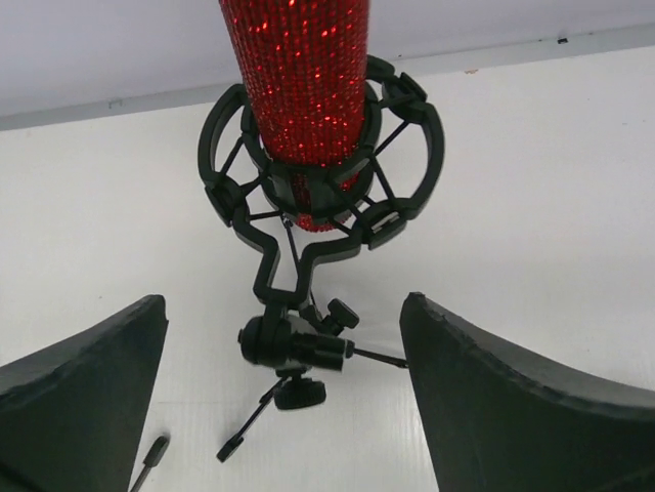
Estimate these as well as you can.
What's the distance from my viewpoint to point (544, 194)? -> 33.6 cm
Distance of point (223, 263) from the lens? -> 35.0 cm
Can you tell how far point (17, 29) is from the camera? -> 32.1 cm
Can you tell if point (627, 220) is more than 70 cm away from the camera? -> nope
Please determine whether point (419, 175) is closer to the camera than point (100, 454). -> nope
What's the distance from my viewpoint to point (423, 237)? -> 33.9 cm
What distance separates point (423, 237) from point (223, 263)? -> 15.7 cm
